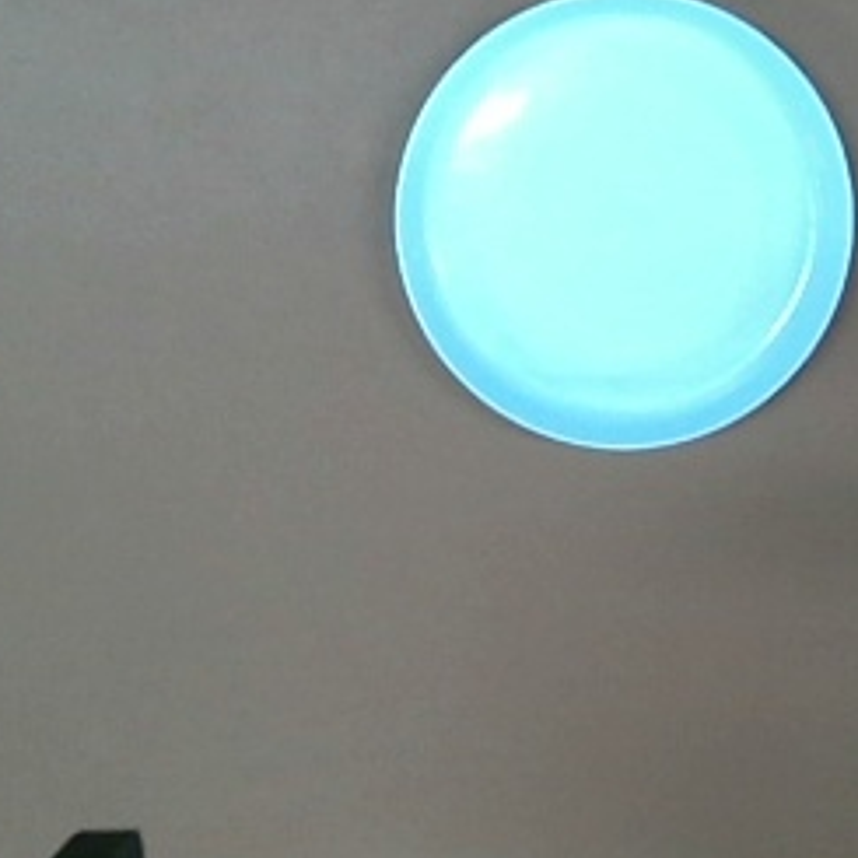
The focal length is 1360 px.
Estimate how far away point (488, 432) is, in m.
0.586
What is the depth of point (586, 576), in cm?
59.7
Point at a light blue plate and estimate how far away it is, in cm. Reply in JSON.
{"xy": [625, 201], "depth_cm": 56.4}
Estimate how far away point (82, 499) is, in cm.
59.1
